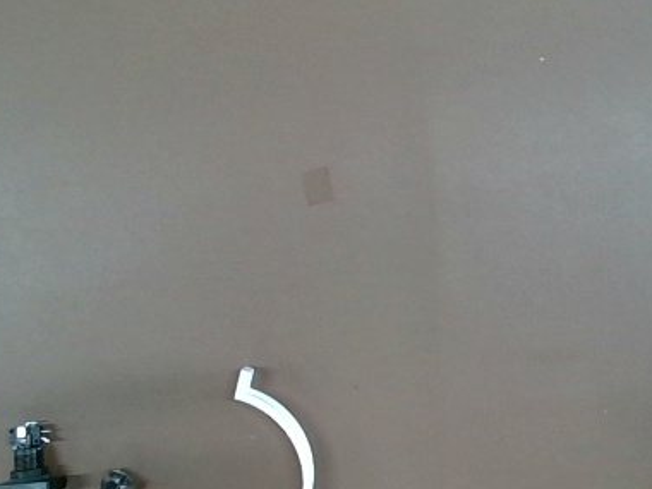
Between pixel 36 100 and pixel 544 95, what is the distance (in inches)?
16.71

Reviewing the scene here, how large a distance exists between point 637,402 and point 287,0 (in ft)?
1.48

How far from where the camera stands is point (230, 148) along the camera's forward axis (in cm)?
57.2

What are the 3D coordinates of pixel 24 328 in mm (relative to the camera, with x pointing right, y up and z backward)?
(-259, -73, -583)

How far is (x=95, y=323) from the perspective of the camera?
0.58m

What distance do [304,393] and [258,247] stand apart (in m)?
0.13

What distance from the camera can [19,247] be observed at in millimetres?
584

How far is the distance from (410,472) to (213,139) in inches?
13.01

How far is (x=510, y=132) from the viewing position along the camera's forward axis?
556 millimetres

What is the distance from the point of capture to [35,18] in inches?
22.98

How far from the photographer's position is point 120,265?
22.76 inches

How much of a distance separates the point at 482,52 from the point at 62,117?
1.165 ft

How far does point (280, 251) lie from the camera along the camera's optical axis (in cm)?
56.9

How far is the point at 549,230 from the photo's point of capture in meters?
0.55

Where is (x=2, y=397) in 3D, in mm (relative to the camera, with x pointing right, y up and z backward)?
(-282, -134, -584)

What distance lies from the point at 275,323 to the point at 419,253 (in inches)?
5.37

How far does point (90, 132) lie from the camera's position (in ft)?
1.90

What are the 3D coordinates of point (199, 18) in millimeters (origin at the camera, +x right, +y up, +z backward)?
(-103, 186, -574)
